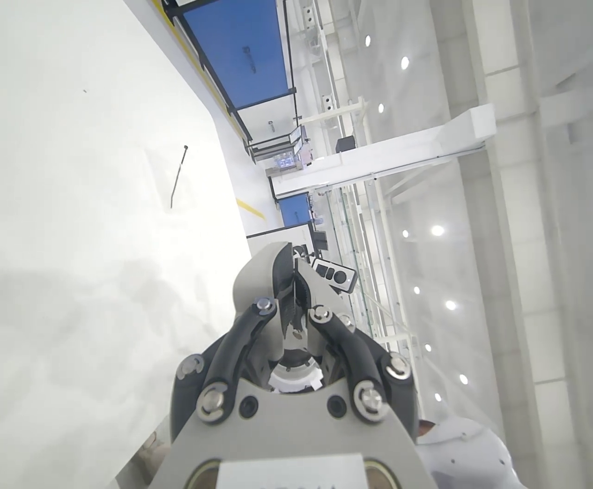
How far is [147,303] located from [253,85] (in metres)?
2.990

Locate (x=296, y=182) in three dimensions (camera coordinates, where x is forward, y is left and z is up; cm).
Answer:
(432.6, -6.5, 158.8)

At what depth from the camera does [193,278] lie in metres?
0.338

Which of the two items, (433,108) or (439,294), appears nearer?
(433,108)

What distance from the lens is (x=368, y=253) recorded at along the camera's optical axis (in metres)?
5.216

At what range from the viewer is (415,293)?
4.533 meters

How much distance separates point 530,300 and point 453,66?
324.2 centimetres

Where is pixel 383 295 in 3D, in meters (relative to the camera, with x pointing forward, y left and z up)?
(5.308, -2.289, -0.925)

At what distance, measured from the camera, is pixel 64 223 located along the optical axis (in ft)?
0.566

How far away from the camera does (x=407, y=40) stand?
3.143 meters

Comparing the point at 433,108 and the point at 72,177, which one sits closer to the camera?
the point at 72,177

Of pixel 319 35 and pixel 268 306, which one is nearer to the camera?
pixel 268 306

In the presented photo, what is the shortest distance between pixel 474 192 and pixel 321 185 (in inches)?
97.03

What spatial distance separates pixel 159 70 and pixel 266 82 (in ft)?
8.710

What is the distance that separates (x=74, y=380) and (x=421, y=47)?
4.739 m

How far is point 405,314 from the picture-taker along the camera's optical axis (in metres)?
4.942

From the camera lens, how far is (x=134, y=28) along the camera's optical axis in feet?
1.010

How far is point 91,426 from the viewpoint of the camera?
6.13 inches

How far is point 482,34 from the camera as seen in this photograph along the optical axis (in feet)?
7.312

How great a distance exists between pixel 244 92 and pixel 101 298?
120.61 inches

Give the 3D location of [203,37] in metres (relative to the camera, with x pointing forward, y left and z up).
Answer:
(1.752, 0.774, 1.903)

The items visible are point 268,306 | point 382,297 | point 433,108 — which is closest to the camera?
point 268,306

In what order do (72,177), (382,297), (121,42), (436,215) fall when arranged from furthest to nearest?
(382,297)
(436,215)
(121,42)
(72,177)
